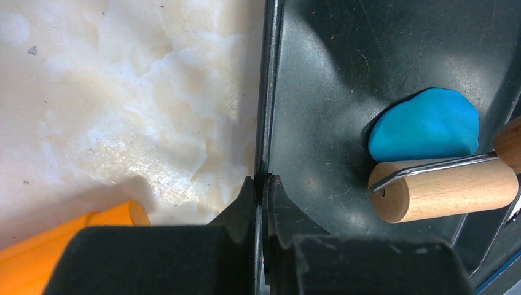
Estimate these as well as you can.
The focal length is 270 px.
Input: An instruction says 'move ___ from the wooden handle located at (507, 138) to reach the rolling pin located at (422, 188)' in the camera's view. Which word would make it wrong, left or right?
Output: Right
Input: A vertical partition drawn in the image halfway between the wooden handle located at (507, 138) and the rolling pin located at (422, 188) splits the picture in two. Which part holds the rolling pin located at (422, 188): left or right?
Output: Left
